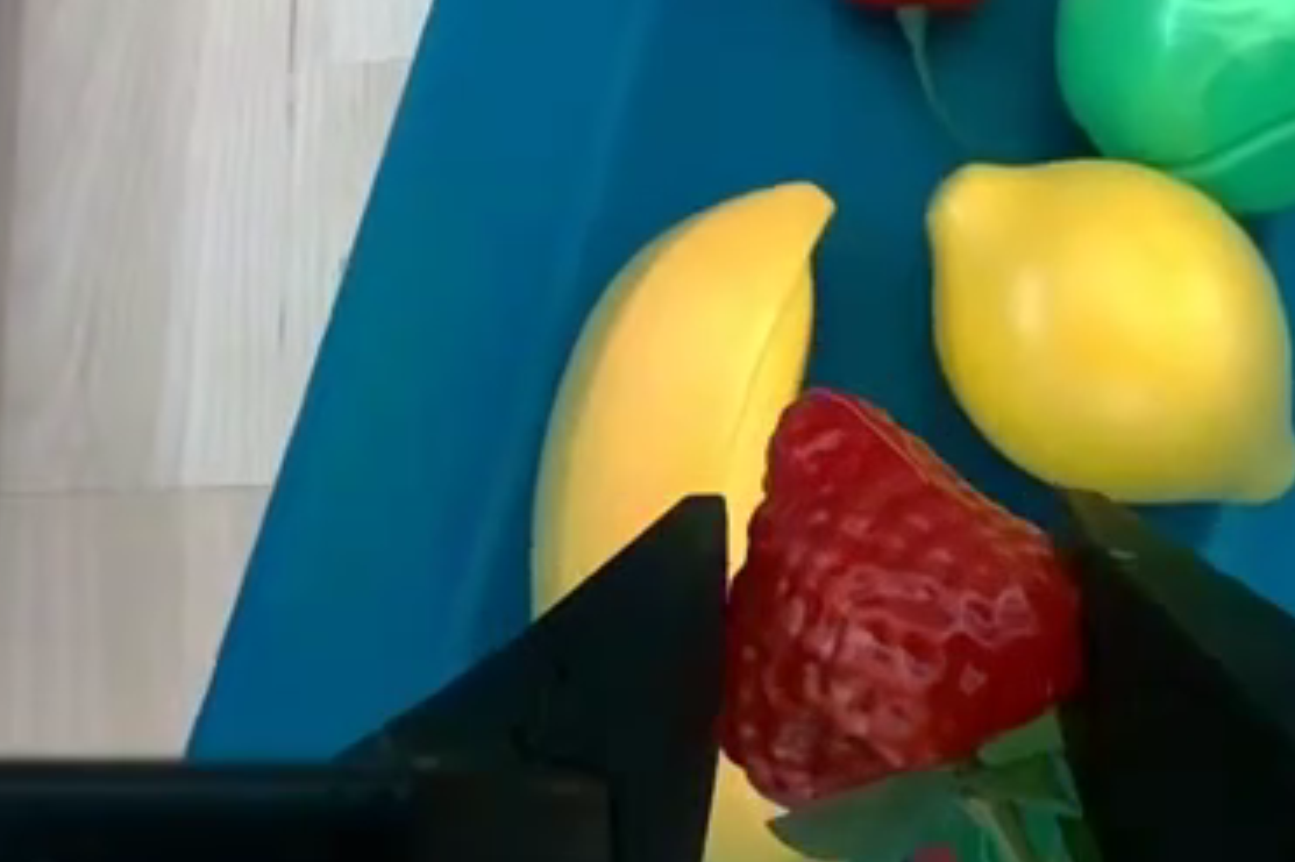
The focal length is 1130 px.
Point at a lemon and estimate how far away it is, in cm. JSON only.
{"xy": [1108, 329], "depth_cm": 13.6}
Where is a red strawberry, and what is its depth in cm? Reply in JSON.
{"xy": [888, 626], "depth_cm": 8.6}
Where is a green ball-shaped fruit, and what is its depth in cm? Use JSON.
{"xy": [1247, 22], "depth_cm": 14.0}
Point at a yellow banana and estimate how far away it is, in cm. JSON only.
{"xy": [671, 392], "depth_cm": 14.0}
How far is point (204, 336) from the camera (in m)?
0.169
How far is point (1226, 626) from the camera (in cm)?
7.5
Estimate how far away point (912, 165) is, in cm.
17.7
